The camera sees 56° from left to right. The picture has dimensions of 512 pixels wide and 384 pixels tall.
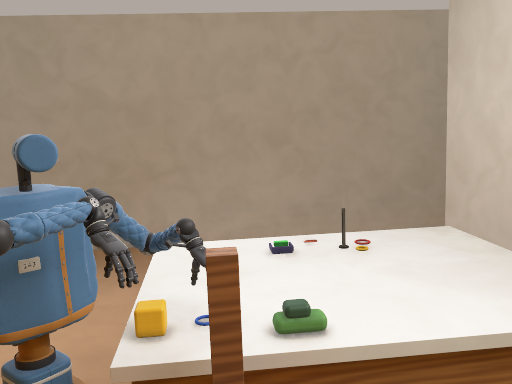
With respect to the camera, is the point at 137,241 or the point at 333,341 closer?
the point at 333,341

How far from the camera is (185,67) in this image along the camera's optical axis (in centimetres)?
575.8

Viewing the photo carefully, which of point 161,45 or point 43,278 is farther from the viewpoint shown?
point 161,45

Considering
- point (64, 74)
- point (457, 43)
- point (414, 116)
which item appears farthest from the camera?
point (414, 116)

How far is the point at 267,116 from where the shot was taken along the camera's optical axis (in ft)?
19.502

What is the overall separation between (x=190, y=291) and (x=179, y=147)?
4016 millimetres

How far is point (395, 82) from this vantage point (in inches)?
238.72

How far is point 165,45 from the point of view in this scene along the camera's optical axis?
18.696ft

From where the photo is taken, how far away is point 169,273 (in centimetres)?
229.9

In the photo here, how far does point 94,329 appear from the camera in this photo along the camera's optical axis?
3.560 m

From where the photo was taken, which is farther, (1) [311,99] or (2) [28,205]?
(1) [311,99]

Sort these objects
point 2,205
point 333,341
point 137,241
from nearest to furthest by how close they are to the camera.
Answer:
point 2,205
point 333,341
point 137,241

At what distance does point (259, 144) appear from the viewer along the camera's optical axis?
598.0 centimetres

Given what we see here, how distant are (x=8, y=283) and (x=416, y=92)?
5.667 metres

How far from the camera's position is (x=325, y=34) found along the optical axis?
5887 mm

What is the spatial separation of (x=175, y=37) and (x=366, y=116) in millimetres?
2549

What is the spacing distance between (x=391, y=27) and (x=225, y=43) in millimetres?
2081

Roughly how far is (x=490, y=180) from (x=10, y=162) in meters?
5.132

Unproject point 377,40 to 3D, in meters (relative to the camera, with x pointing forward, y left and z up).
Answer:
(5.967, -1.514, 1.888)

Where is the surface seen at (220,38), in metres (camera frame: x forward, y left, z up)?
(5.757, 0.427, 1.846)

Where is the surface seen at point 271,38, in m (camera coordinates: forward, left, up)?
(5.822, -0.188, 1.867)

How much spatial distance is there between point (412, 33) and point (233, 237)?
341.5 cm

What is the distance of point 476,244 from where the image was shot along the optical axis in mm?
2604
